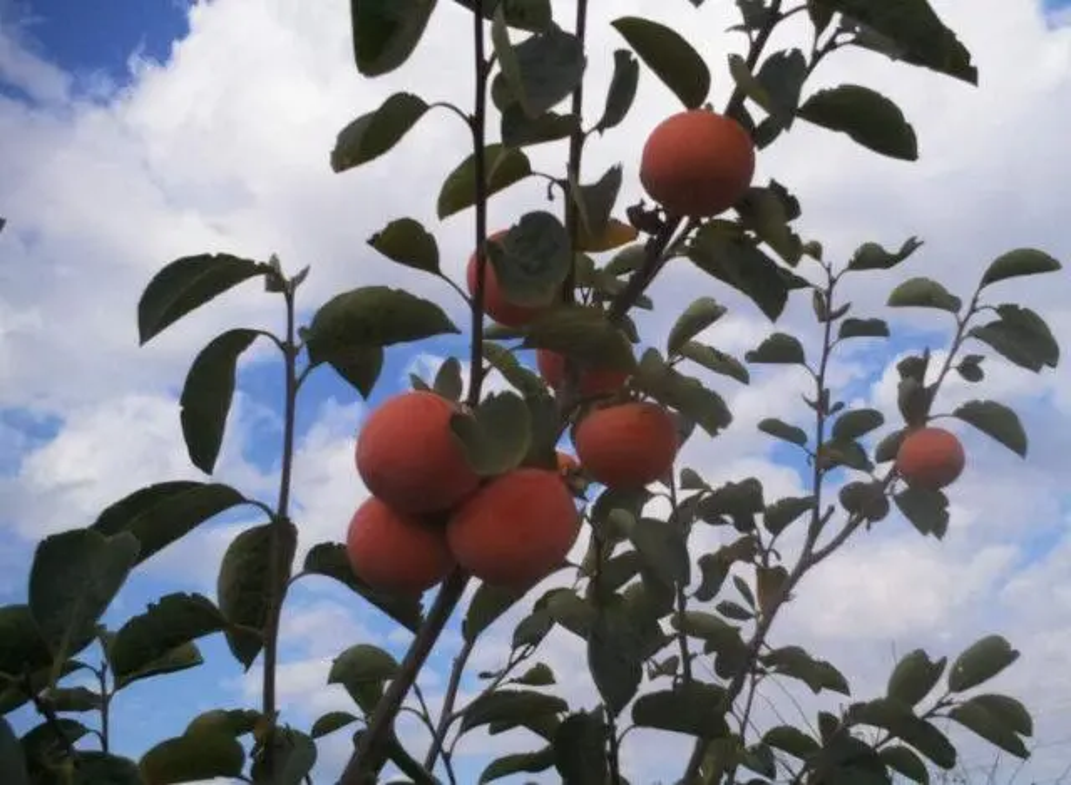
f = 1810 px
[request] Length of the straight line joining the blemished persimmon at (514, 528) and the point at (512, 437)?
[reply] About 5.1 cm.
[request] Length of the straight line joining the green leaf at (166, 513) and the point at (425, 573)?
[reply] About 16.0 cm.
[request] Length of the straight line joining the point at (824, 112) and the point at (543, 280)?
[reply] About 23.0 cm.
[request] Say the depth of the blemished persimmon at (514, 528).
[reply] About 93.6 cm.
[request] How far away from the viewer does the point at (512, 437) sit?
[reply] About 91.7 cm.
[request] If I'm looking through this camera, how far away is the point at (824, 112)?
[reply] About 106.4 cm.
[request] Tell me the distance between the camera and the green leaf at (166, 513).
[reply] About 102.3 cm.
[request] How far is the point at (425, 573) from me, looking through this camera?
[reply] About 97.4 cm.
